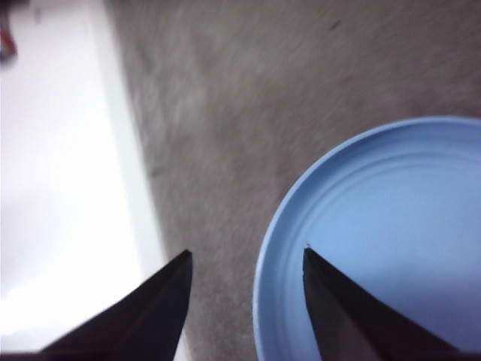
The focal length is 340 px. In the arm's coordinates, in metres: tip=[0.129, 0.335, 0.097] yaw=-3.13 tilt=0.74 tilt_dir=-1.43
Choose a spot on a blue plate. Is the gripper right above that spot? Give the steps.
Blue plate: pixel (388, 206)
Going straight down, the gripper lands at: (260, 275)
Error right in the picture ≈ 0.072 m
Error up in the picture ≈ 0.039 m
Picture right, in the arm's axes = (cos(yaw), sin(yaw)) = (cos(-3.13), sin(-3.13)) = (-1.000, -0.012)
Picture up, in the arm's axes = (-sin(yaw), cos(yaw)) = (0.012, -1.000)
Move = error right × picture right + error up × picture up = 0.072 × (-1.000, -0.012) + 0.039 × (0.012, -1.000) = (-0.072, -0.040) m
New position = tip + move = (0.129, 0.335) + (-0.072, -0.040) = (0.057, 0.295) m
Distance to move = √((-0.072)² + (-0.040)²) = 0.082 m
Lined up (within 0.02 m)? 0.082 ≥ 0.02, so no
